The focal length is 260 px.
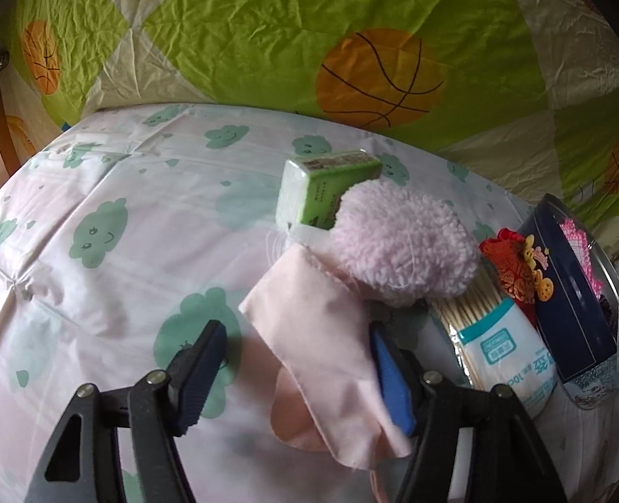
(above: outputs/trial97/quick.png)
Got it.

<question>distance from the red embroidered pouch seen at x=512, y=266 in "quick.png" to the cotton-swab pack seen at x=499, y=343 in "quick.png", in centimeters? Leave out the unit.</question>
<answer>8.6</answer>
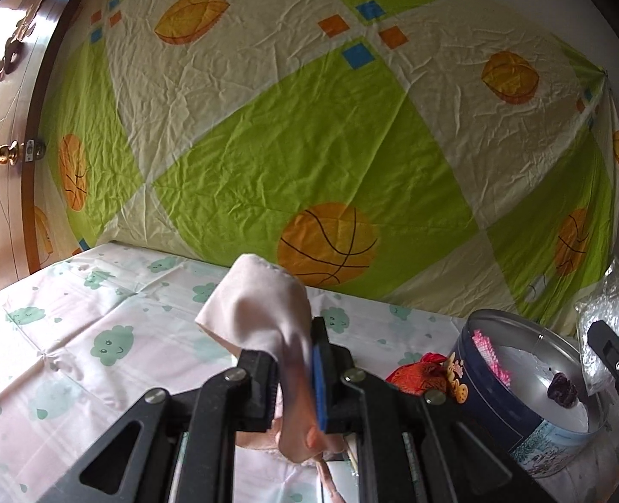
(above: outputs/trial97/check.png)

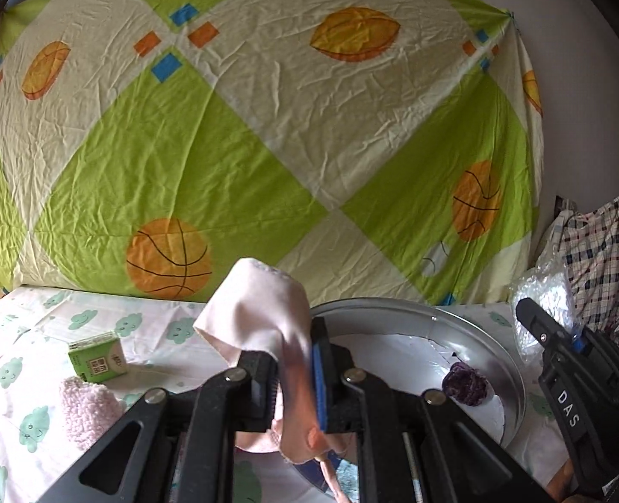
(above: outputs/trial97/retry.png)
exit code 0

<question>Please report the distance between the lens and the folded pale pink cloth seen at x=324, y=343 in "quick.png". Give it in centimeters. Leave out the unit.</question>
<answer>9.8</answer>
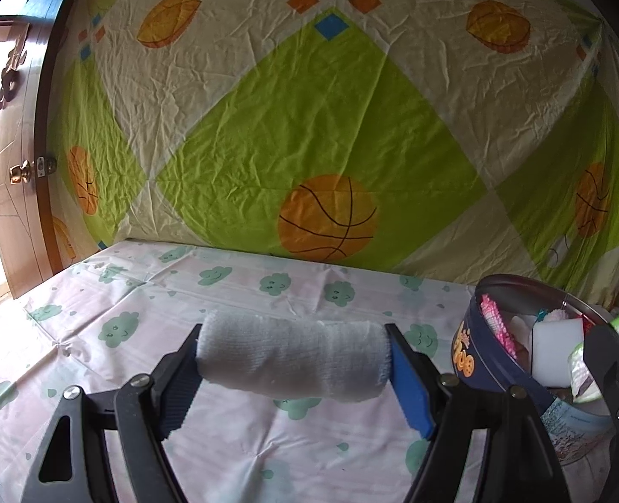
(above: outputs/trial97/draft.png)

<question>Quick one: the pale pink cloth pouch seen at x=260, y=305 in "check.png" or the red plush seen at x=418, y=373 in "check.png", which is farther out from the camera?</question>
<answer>red plush</answer>
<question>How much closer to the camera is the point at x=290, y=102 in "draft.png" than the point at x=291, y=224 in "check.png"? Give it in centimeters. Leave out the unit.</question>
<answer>6.3</answer>
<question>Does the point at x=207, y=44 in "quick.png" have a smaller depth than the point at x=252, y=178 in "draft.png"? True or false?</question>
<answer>True.</answer>
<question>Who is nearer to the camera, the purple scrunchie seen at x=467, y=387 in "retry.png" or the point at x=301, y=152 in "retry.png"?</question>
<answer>purple scrunchie seen at x=467, y=387 in "retry.png"</answer>
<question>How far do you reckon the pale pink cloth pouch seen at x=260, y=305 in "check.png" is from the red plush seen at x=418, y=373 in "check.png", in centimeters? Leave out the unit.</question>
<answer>19.8</answer>
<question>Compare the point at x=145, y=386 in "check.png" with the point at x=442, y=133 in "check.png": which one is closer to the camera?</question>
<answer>point at x=145, y=386 in "check.png"</answer>
